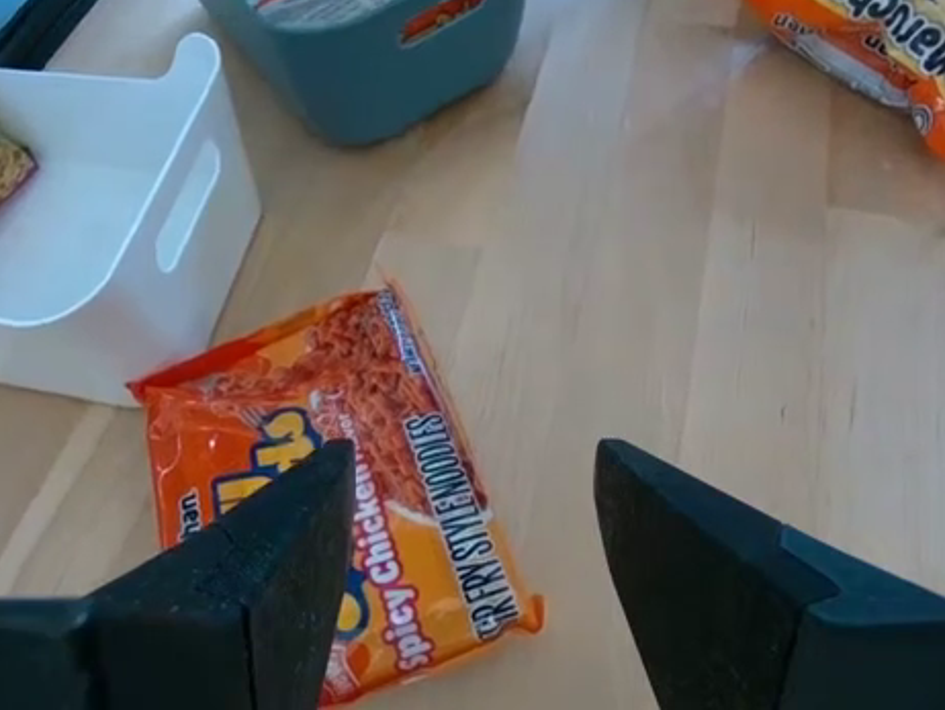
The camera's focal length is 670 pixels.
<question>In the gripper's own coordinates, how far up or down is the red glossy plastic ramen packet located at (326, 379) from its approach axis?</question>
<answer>It's 3.6 centimetres down in the gripper's frame.</answer>
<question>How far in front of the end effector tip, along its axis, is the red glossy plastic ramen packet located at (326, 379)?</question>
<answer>I'd say 12.3 centimetres.</answer>
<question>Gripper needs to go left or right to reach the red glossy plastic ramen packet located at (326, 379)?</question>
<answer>left</answer>
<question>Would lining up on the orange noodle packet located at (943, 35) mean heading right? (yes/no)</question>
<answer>Yes.</answer>
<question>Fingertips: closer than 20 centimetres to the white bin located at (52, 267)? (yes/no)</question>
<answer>No.</answer>
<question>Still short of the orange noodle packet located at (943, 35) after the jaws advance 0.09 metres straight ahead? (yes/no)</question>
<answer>Yes.</answer>
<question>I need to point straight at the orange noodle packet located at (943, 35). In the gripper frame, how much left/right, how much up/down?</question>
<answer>It's 21.5 centimetres right and 8.5 centimetres up in the gripper's frame.</answer>
